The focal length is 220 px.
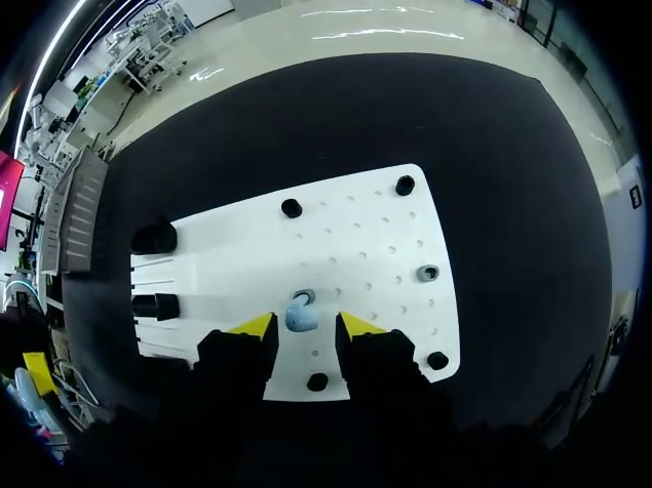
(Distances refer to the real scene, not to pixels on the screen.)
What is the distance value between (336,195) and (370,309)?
0.082m

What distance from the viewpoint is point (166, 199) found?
18.4 cm

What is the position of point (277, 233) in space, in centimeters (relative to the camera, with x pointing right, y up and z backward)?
(-3.4, 0.8, -15.3)

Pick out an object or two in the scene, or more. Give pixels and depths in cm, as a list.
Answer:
- small light blue earbud (302, 315): 10.9 cm
- board (346, 229): 14.7 cm

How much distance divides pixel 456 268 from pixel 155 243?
0.780 feet

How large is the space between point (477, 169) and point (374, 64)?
16.9 cm

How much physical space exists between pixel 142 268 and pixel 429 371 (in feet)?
0.904

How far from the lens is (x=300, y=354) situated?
13.4 cm

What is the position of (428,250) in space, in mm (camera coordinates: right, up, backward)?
(70, -5, -137)

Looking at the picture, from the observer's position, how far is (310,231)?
15.0cm

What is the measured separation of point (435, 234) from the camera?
13.8cm

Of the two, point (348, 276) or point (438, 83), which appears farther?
point (438, 83)

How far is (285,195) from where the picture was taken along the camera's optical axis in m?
0.158

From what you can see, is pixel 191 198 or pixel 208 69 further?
pixel 208 69

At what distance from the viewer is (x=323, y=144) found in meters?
0.167

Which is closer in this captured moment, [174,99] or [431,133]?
[431,133]

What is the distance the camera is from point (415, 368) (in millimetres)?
67

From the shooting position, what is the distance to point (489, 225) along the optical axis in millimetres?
136
